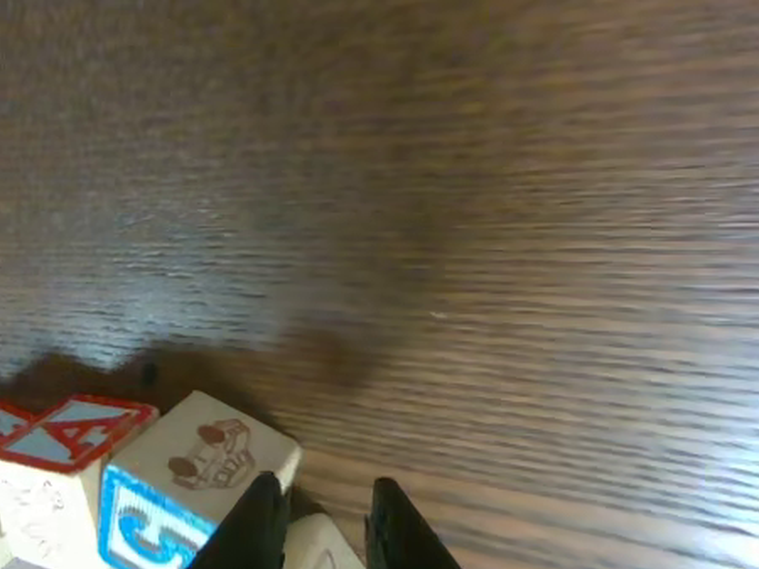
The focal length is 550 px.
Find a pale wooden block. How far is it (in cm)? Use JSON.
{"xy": [179, 478], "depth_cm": 10.7}
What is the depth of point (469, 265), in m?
0.096
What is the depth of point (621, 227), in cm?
8.5
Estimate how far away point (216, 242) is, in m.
0.115
